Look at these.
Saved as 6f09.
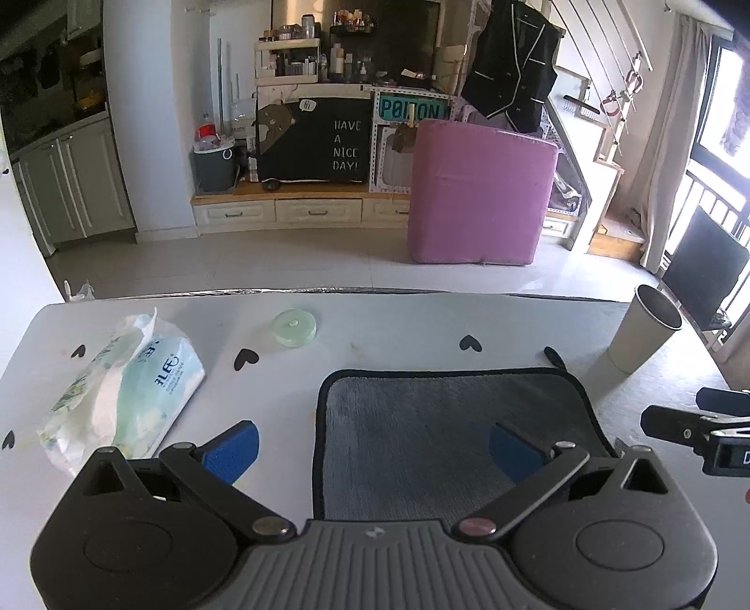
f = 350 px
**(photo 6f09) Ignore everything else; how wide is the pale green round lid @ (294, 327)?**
Maybe 5.1 cm.

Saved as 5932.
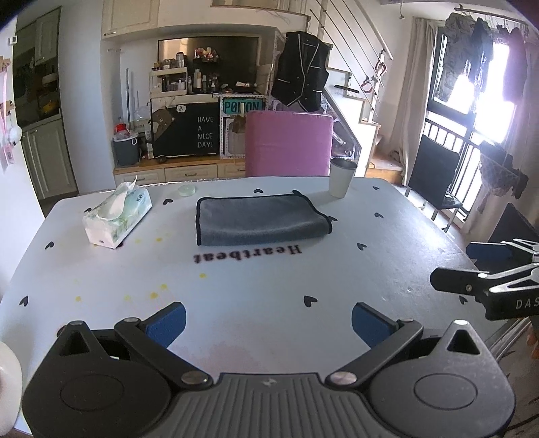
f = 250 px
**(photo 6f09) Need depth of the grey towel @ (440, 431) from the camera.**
Roughly 30.8 cm from the viewpoint.

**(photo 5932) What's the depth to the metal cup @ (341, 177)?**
67.1 cm from the camera.

